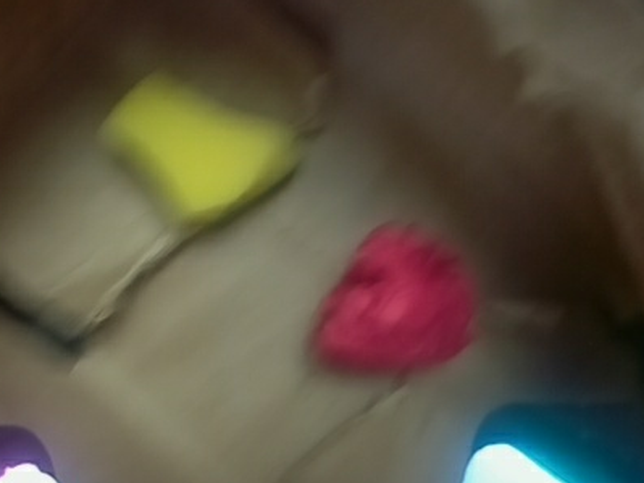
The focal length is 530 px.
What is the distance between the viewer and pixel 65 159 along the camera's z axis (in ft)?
0.677

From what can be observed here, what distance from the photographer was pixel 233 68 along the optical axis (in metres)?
0.218

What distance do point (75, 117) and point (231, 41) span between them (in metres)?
0.072

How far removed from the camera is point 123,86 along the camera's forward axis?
0.211 m

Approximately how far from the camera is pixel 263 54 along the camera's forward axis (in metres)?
0.220

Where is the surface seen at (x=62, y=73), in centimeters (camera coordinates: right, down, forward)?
(-10.6, -7.0, 20.9)

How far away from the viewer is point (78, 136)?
20.8 centimetres

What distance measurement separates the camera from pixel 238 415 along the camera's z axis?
0.656 feet

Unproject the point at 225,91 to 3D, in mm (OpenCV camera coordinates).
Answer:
(-39, -61, 216)

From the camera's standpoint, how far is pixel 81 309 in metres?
0.198

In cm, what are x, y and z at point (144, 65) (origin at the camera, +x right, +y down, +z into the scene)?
(-7.2, -7.3, 21.3)

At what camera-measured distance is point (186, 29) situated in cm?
21.7

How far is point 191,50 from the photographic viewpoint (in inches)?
8.53
